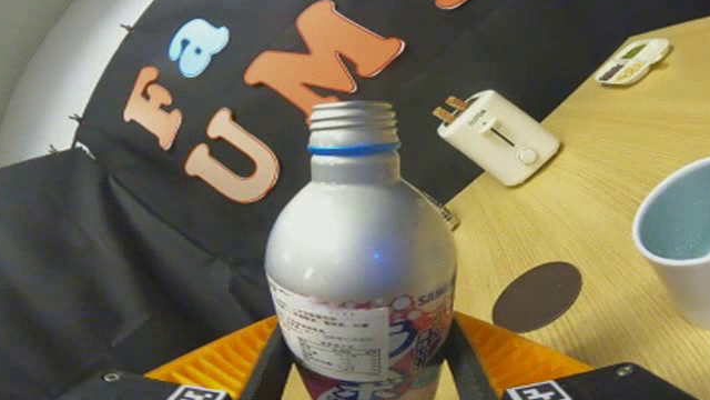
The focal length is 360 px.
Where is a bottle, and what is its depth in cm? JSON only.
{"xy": [361, 278], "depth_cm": 9.4}
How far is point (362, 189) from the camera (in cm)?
10.3
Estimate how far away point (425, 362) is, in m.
0.111
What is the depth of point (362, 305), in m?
0.095
